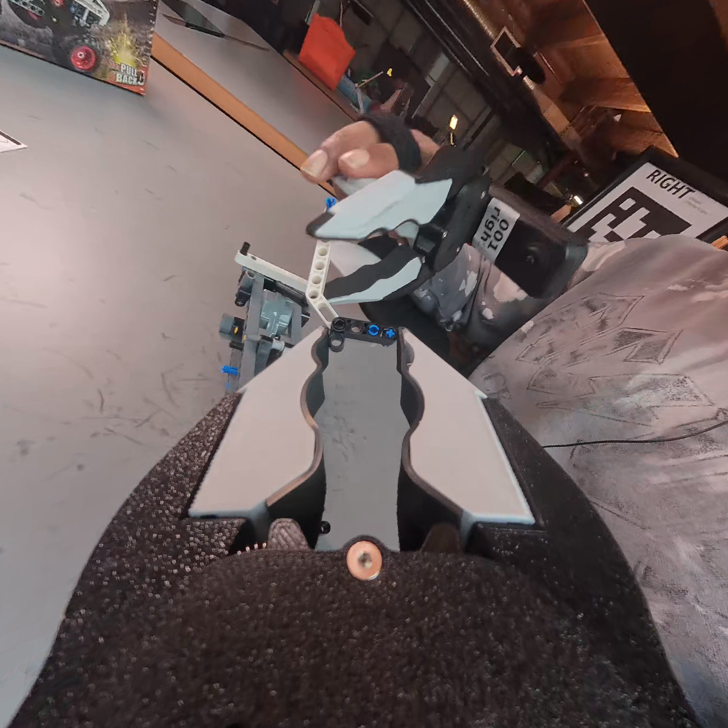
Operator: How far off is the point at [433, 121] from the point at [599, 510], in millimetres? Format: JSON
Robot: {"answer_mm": 6298}
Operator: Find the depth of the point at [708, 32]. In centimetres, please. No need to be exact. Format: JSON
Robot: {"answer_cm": 271}
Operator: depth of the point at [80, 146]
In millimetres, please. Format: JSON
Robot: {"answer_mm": 281}
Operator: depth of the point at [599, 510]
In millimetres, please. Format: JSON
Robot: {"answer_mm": 223}
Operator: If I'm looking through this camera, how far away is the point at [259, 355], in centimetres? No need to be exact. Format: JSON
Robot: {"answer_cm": 20}
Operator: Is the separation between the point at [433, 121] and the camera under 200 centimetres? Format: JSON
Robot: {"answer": false}
